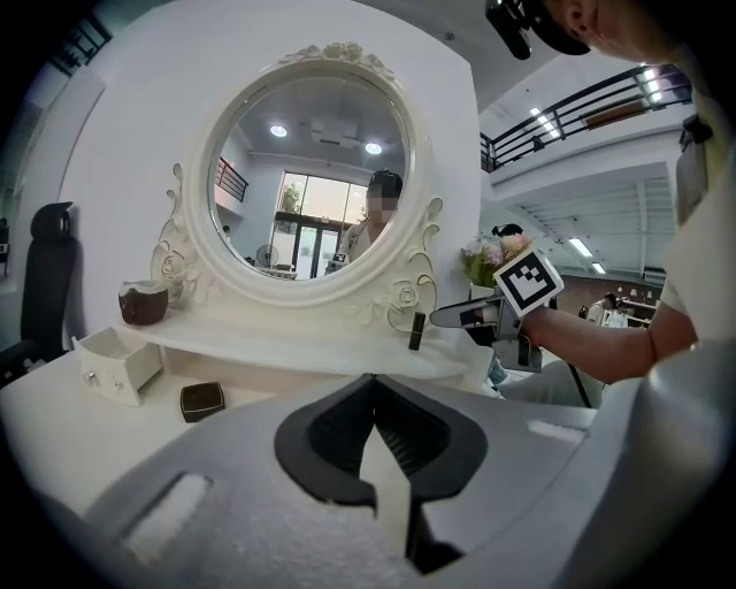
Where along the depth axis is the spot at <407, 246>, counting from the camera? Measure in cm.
35.2

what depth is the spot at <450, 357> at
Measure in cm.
31.8

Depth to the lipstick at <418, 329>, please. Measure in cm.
32.6

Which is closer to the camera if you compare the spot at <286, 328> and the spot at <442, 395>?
spot at <442, 395>

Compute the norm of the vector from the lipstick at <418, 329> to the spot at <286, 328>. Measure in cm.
25.8

